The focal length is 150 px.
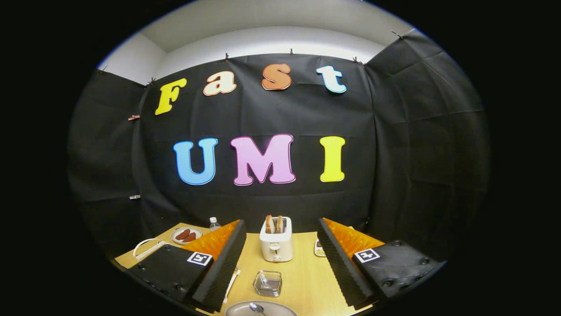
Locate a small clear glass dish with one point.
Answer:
[267,283]

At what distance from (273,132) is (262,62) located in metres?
0.631

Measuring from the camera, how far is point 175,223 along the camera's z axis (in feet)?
2.472

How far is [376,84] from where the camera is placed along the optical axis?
0.836 metres

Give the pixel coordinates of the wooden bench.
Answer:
(305,278)

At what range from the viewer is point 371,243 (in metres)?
0.075

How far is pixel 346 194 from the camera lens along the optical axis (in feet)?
2.774

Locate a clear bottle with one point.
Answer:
[213, 223]

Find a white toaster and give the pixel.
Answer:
(275, 247)

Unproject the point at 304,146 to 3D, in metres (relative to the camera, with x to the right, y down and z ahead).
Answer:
(0.136, -0.075, 0.830)

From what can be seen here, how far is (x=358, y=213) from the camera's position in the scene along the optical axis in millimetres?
858

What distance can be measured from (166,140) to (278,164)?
77.9 centimetres

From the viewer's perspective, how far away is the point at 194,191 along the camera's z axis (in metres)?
0.769

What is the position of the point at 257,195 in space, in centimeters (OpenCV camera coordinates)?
(-13.1, 23.6, 78.9)

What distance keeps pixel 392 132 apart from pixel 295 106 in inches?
26.52

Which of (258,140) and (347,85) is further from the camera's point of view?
(347,85)

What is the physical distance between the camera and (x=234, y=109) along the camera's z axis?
813mm

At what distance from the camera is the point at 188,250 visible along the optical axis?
0.062 meters

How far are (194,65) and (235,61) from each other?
0.374 metres

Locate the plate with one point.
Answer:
(242, 311)

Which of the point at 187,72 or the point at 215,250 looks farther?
the point at 187,72

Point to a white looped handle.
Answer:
(145, 248)

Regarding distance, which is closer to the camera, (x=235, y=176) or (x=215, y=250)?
(x=215, y=250)
